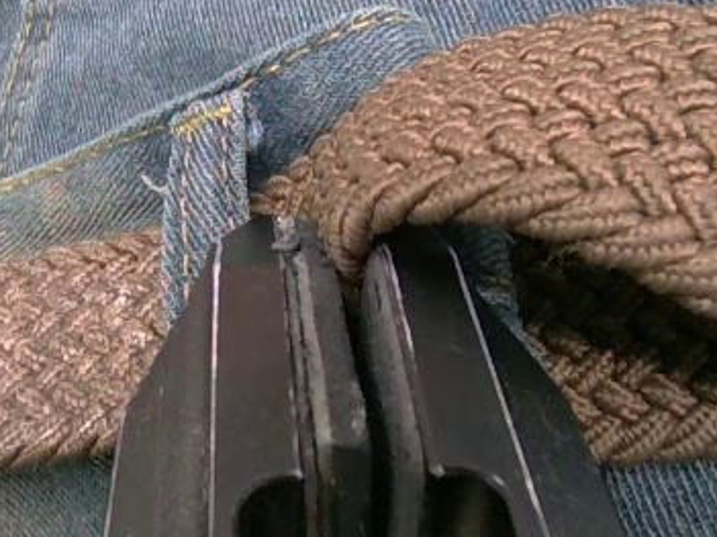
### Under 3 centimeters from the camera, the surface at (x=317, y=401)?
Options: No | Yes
No

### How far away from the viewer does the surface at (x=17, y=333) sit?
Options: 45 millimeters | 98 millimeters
98 millimeters

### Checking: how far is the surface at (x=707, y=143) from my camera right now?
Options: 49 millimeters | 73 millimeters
73 millimeters

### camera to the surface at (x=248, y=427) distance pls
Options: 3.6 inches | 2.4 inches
2.4 inches

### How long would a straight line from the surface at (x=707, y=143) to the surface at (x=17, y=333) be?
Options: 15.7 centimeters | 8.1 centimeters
8.1 centimeters

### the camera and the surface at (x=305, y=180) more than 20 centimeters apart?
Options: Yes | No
No

